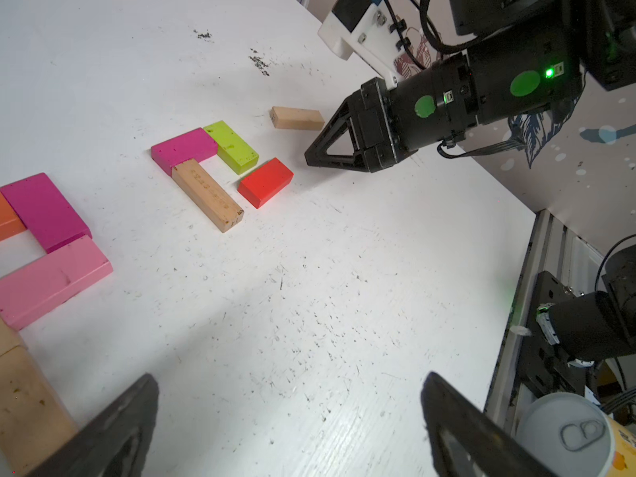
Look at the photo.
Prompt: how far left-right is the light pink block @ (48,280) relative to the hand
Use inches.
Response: Approximately 6.1 inches to the left.

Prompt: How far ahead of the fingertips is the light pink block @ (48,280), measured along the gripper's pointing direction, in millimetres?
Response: About 79 millimetres along the axis.

